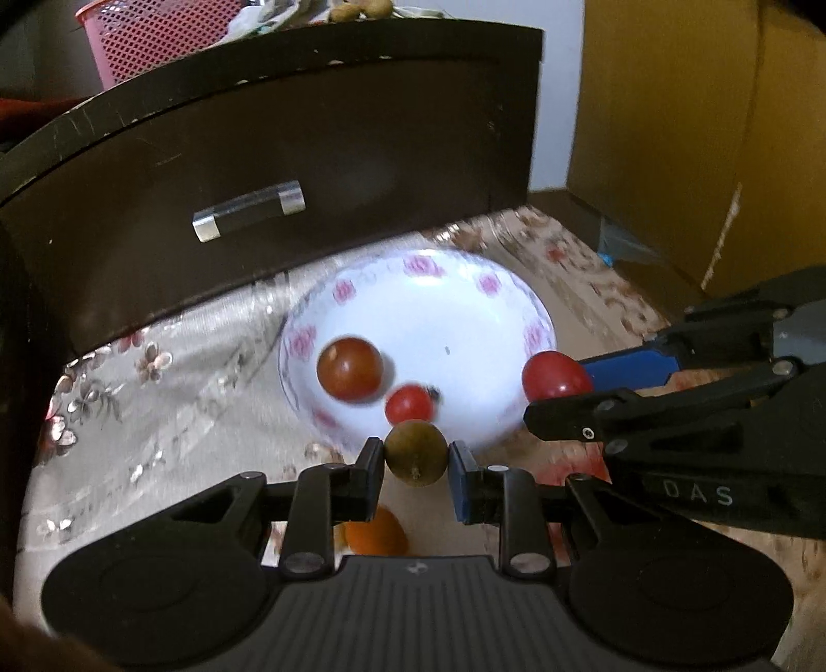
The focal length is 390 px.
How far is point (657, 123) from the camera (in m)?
0.523
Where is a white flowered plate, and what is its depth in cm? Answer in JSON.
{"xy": [451, 320], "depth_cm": 28.2}
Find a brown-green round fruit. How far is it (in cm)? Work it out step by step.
Location: (414, 446)
Edge pixels: (416, 420), (416, 486)
Size in the image = 486 - 420 = 66 px
Physical size: about 2.6 cm
Depth = focal length * physical size / size in the image = 390 * 2.6 / 66 = 15.4 cm
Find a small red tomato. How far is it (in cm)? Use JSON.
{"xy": [552, 374], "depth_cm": 16.1}
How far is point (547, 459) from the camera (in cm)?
21.7
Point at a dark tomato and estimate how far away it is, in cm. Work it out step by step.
Location: (351, 367)
Edge pixels: (317, 363), (382, 375)
Size in the image = sqrt((382 - 317)^2 + (375 - 363)^2) = 66 px
Physical size: about 3.9 cm
Depth = focal length * physical size / size in the image = 390 * 3.9 / 66 = 23.0 cm
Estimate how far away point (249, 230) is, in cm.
28.2
